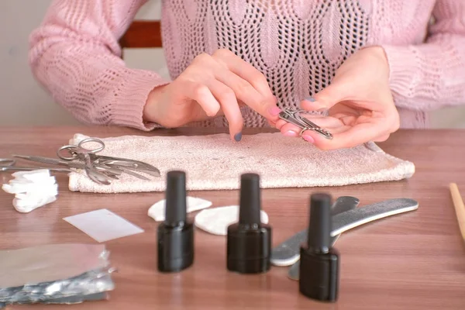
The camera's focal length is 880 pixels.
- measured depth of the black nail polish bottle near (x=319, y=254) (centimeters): 63
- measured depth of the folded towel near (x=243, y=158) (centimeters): 92
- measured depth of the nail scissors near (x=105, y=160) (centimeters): 88
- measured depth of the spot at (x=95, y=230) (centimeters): 75
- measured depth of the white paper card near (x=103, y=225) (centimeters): 76
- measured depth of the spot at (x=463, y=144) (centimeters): 103
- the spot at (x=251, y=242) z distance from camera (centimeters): 67
